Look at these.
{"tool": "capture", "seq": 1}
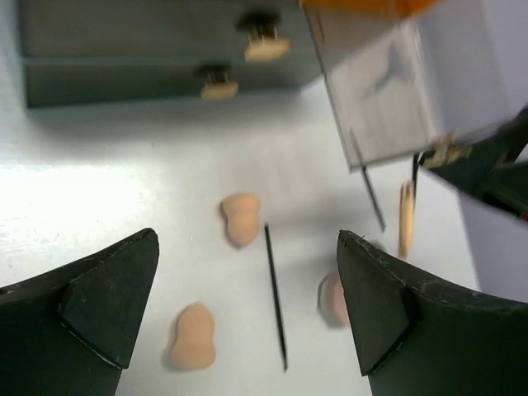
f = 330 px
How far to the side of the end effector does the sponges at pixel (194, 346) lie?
4.9 cm left.
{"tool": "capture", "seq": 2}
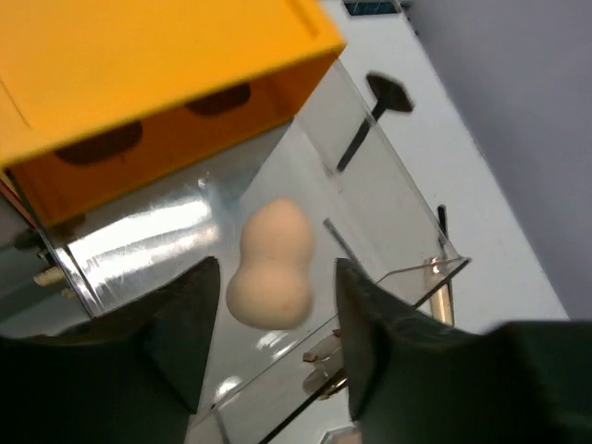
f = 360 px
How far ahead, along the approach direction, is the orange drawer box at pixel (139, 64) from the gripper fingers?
5.4 cm.
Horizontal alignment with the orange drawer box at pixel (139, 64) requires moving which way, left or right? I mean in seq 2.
Left.
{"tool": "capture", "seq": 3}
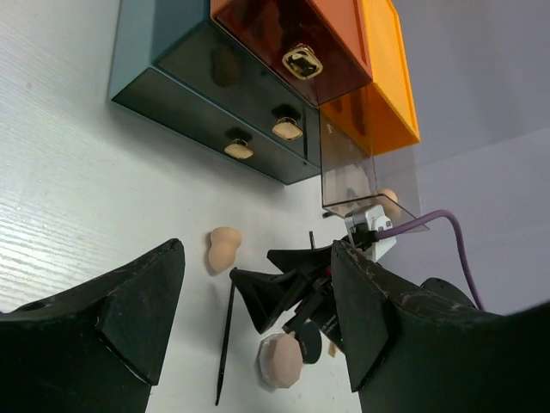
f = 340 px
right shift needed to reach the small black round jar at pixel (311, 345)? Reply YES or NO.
YES.
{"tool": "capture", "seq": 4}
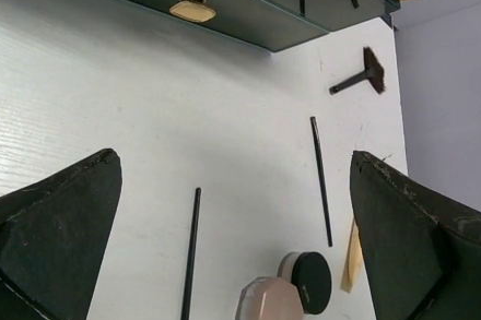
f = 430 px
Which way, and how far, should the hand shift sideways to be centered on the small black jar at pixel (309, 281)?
6.7 cm right.
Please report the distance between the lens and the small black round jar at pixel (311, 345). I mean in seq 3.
50.0 cm.
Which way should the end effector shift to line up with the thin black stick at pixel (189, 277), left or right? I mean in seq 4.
Left.
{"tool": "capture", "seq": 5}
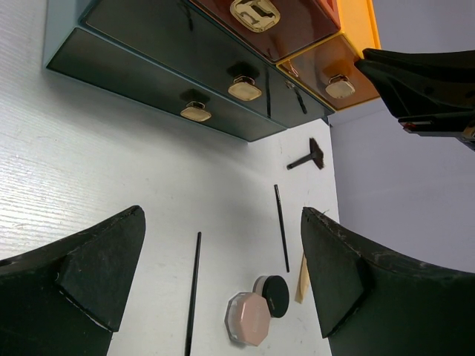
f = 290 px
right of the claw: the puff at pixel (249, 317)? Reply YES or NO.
YES.
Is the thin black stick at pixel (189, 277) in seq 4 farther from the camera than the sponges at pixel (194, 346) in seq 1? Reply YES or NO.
YES.
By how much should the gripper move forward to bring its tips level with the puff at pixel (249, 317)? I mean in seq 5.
2.1 cm.
